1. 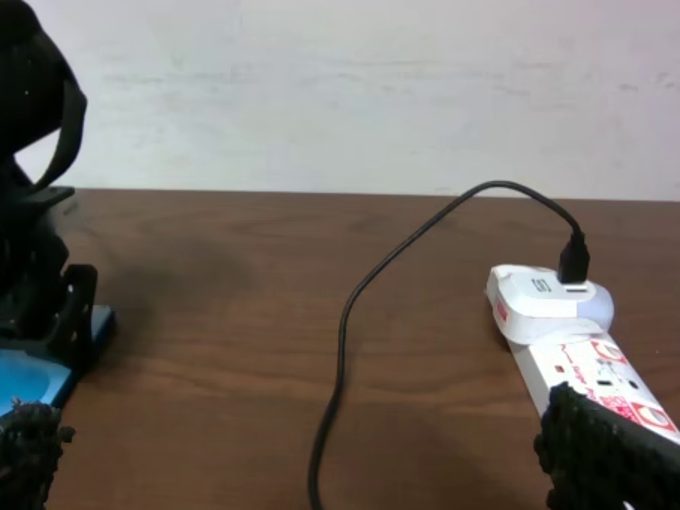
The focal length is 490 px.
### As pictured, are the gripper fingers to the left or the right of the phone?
right

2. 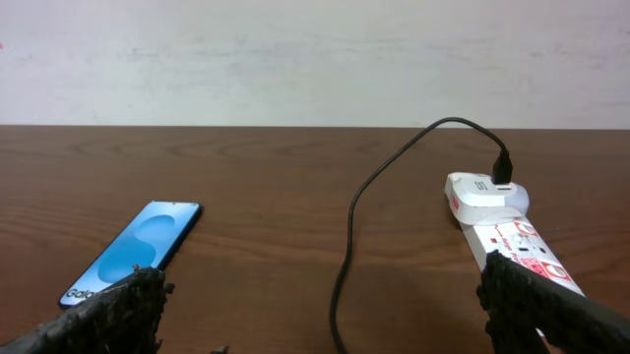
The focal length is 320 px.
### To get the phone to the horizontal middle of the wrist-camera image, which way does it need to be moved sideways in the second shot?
right

